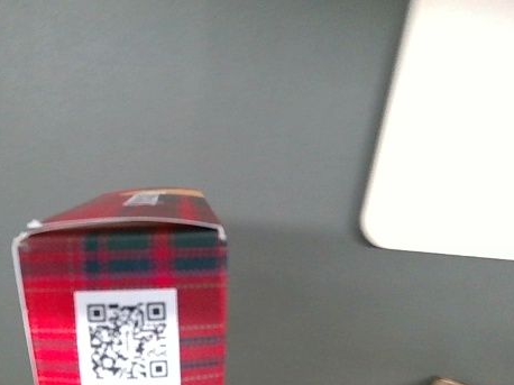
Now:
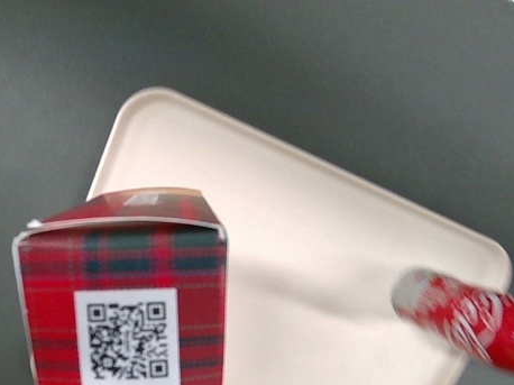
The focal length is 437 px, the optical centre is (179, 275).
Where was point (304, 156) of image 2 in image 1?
out of view
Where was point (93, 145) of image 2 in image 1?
[389, 30]
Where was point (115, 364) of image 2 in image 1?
moved
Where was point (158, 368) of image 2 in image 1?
moved
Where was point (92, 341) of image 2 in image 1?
moved
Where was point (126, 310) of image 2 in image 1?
moved
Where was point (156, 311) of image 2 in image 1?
moved
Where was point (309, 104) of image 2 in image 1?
out of view
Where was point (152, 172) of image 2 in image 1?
[440, 39]
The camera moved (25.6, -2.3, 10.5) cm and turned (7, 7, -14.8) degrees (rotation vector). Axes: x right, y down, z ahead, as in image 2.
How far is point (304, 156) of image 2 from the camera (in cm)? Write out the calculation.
Match in image 1: out of view, so can't triangulate
Estimated depth ≈ 35.4 cm
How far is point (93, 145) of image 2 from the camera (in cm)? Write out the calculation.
Match in image 1: (389, 30)
Lens distortion: small
With the camera's turn undone = (389, 30) rotated by (-7, -7, 14.8) degrees = (361, 154)
Disparity in x = 361 − 93 = 268 px
Pixels from centre = 361 − 179 = 182 px
Depth = (focal length × move right − pixels from centre × move ahead) ÷ disparity = (437 × 25.6 − 182 × 10.5) ÷ 268 = (11187.2 − 1911) ÷ 268 = 9276.2 ÷ 268 = 34.6 cm
